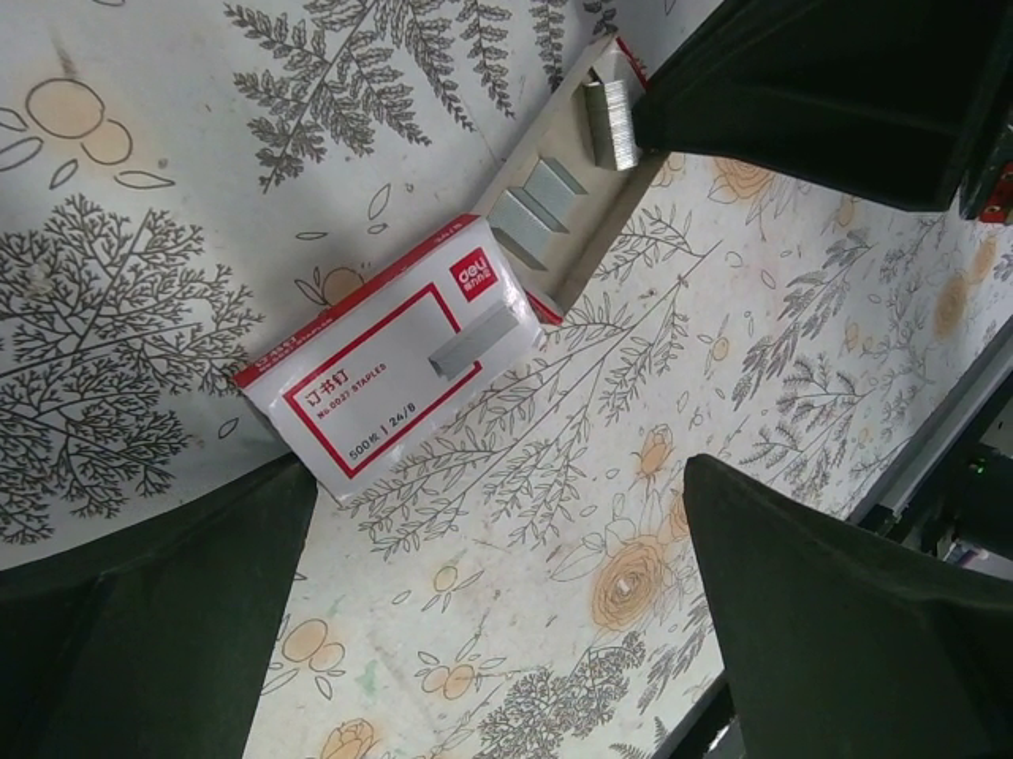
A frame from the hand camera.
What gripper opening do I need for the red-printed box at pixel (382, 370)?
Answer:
1.5 inches
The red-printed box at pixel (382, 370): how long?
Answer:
2.7 inches
